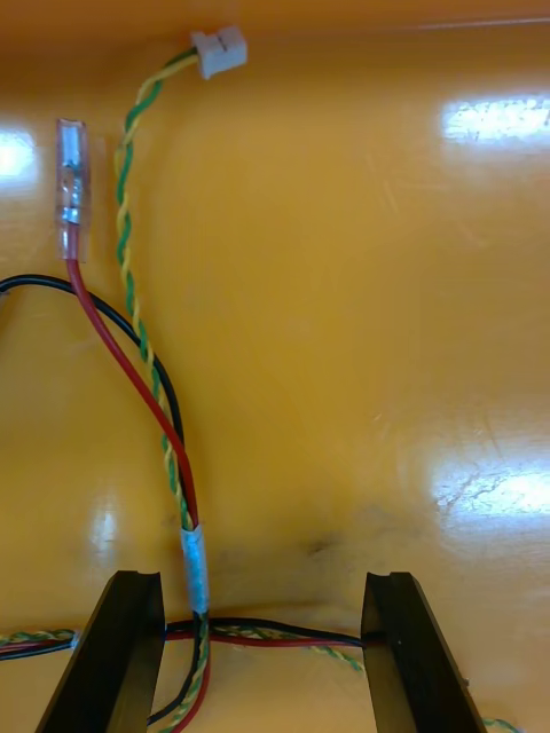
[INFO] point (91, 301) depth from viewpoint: 8.5 cm
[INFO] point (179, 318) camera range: 9.2 cm
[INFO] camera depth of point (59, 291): 8.9 cm
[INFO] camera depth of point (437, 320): 9.5 cm
